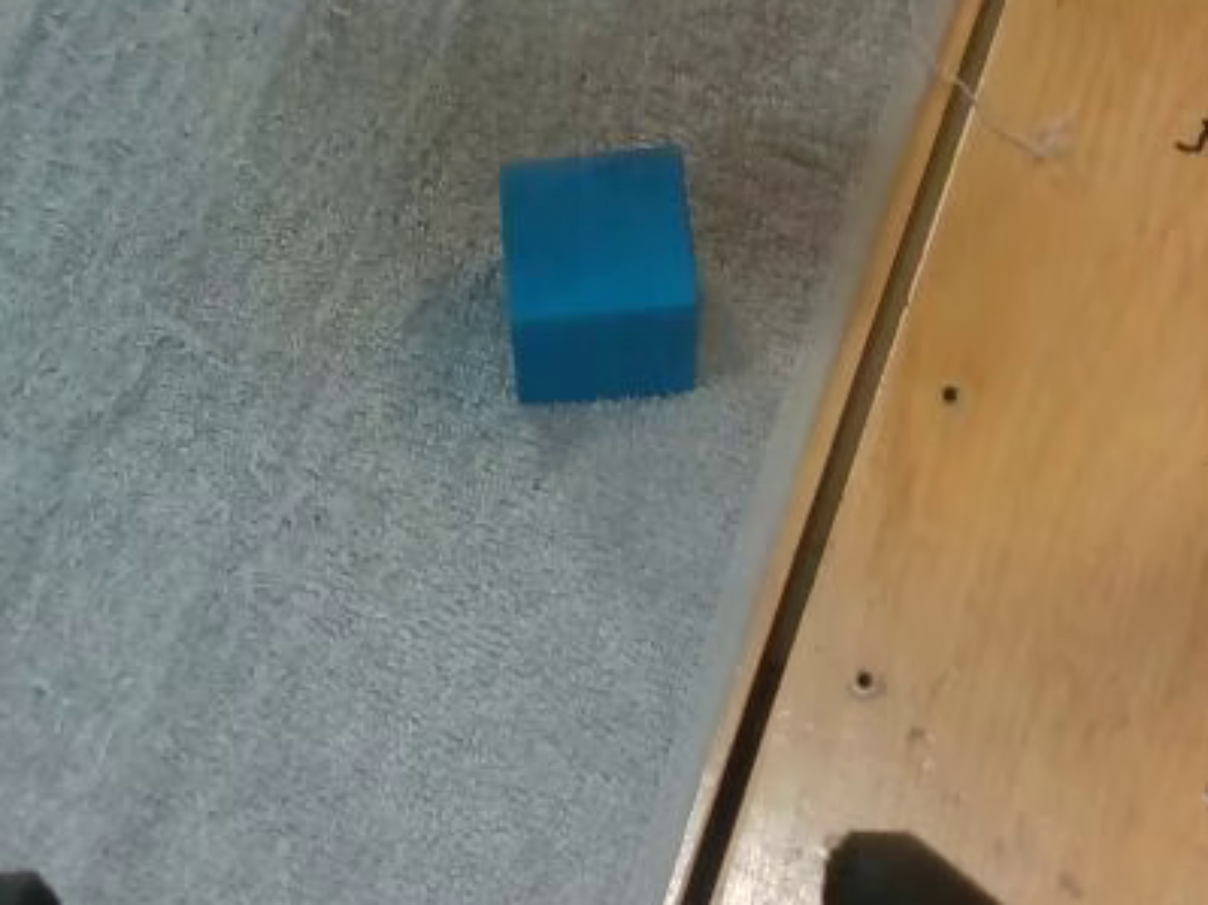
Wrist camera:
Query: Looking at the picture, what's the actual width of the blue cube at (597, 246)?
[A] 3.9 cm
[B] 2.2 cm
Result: [A] 3.9 cm
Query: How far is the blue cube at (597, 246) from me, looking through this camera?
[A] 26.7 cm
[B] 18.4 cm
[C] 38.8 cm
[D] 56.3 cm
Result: [C] 38.8 cm
